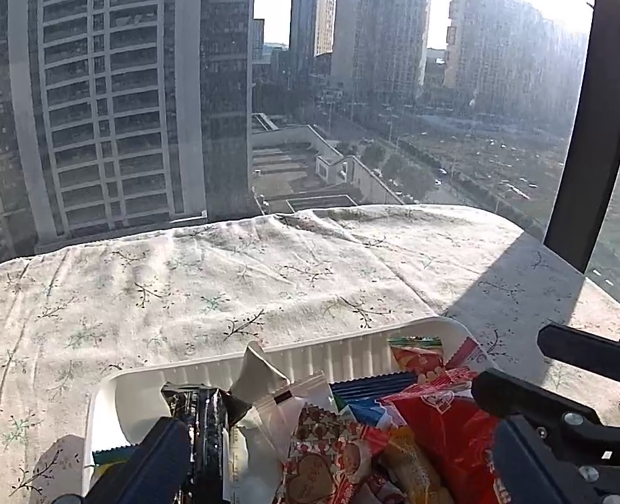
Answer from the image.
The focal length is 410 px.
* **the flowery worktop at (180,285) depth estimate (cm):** 40
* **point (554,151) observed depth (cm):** 69
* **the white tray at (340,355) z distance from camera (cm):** 29
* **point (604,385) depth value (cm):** 27
